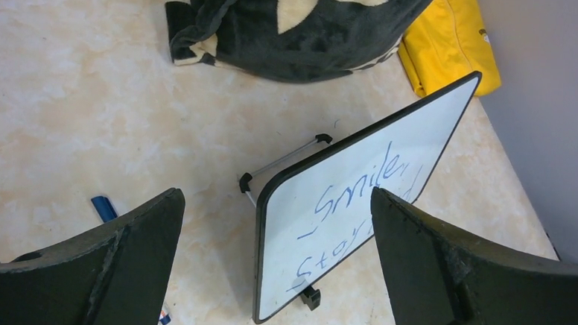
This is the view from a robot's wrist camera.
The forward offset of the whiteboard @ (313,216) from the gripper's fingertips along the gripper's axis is 0.05 m.
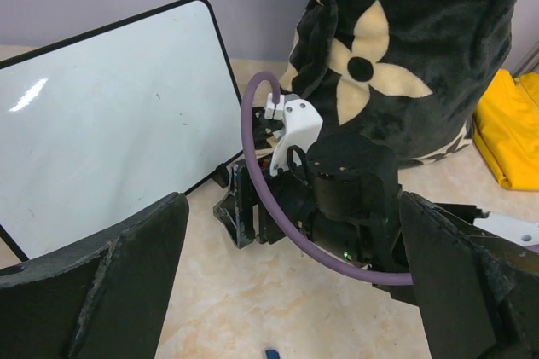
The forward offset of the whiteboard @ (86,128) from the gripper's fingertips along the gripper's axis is 0.17 m.
